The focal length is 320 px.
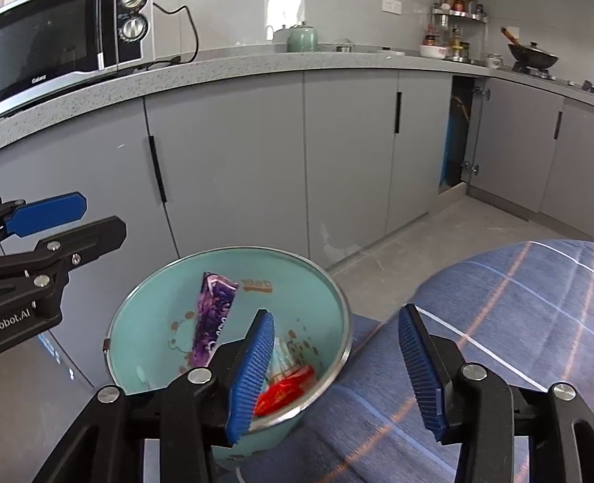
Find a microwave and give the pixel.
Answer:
(58, 46)

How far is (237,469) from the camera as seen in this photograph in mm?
164

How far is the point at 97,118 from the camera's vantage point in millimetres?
483

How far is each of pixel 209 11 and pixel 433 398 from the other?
134.4cm

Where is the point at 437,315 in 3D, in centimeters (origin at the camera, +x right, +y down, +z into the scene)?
(10.8, 5.9, 22.6)

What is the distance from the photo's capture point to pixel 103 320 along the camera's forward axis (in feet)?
2.168

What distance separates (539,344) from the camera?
0.613ft

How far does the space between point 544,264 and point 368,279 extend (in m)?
0.928

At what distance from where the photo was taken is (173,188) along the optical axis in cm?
65.5

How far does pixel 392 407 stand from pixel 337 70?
82.2 cm

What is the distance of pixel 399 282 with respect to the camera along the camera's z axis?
115.5 centimetres

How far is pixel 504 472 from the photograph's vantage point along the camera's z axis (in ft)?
0.126

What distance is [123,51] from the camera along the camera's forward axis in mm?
535

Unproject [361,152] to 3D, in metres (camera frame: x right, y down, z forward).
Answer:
(0.202, -0.284, 0.971)

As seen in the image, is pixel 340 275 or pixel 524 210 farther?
pixel 524 210

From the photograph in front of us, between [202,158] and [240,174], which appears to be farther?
[240,174]

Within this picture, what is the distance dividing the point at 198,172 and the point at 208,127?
0.102 metres

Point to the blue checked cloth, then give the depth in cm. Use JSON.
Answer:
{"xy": [518, 309], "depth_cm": 21.8}

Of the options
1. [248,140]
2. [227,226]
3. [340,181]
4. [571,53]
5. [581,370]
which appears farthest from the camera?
[571,53]
